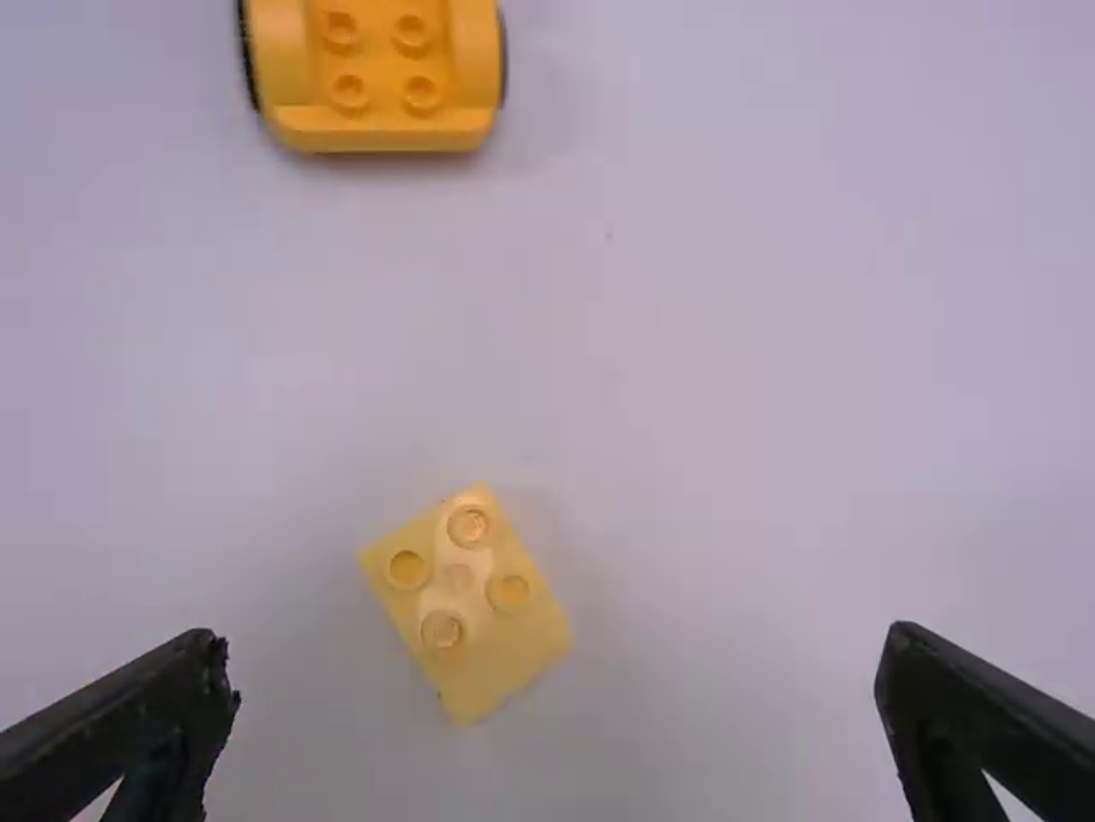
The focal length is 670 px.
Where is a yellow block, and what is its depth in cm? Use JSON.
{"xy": [466, 600], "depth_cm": 14.2}
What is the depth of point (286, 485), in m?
0.153
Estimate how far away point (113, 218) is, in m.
0.154
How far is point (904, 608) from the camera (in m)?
0.192
